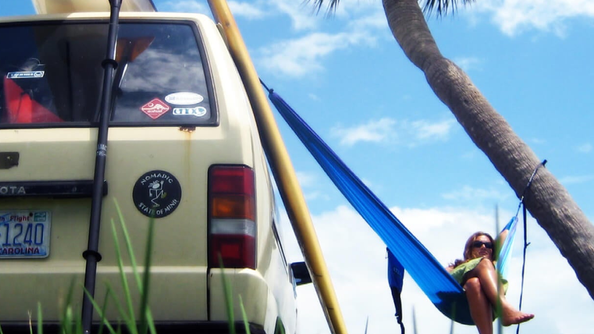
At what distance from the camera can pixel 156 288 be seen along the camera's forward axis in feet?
8.10

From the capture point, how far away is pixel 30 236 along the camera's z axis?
256 cm

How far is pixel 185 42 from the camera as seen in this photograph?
3.07 metres

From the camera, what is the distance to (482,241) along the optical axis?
20.1 ft

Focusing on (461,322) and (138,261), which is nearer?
(138,261)

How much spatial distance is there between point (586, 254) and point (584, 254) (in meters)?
0.02

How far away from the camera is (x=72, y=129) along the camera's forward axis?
2677mm

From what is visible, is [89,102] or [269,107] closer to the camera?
[89,102]

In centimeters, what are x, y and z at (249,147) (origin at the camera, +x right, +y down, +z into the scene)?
(-18, -7, 268)

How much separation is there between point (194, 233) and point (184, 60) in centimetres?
83

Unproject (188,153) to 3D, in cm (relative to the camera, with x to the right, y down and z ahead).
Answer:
(-40, -5, 262)

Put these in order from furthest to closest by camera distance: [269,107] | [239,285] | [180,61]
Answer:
[269,107] → [180,61] → [239,285]

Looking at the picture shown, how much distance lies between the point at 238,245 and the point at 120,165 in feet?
1.75

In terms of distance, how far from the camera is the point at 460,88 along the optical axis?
291 inches

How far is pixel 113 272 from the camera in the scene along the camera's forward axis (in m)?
2.49

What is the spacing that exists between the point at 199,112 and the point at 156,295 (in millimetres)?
729

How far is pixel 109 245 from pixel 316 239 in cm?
121

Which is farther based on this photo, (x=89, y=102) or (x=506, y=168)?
(x=506, y=168)

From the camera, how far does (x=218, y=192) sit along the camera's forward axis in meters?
2.57

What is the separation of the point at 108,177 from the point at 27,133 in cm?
38

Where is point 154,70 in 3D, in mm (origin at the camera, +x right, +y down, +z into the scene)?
(-587, -398, 2940)

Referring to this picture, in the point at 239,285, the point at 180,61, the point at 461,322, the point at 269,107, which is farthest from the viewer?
the point at 461,322

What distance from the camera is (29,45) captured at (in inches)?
121
